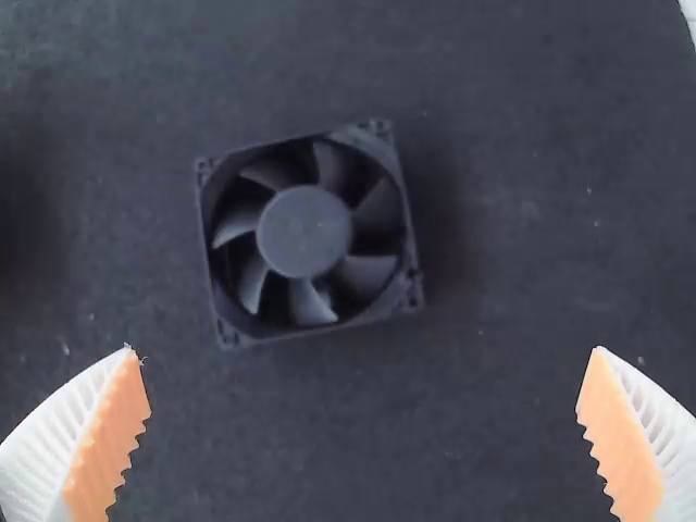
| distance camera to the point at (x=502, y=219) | 29.0 cm |
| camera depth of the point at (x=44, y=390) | 29.8 cm |
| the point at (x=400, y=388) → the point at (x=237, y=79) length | 18.3 cm |
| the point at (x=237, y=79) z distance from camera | 30.3 cm |
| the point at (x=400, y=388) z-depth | 29.0 cm |
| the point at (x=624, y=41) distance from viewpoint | 29.1 cm |
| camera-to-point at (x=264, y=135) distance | 30.0 cm |
